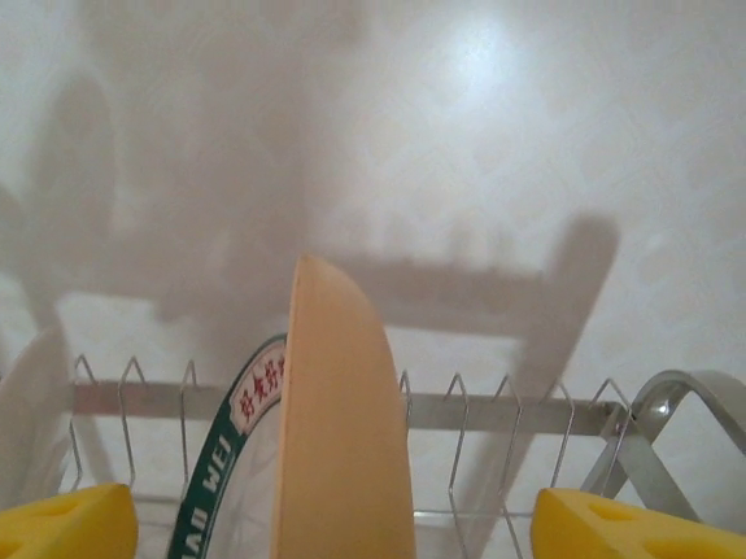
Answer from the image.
**With a reach of 7.1 cm from the fingertips, would the gripper be able to touch the green-rimmed plate at x=221, y=480 without moving the arm? Yes or no?**
no

**Keeping the green-rimmed plate at x=221, y=480 where it is, which way must the yellow plate at x=337, y=454 be moved to reach it, right or left?**
left

**Relative to where the yellow plate at x=337, y=454 is, is the green-rimmed plate at x=221, y=480 closer to the lens or farther from it?**
farther

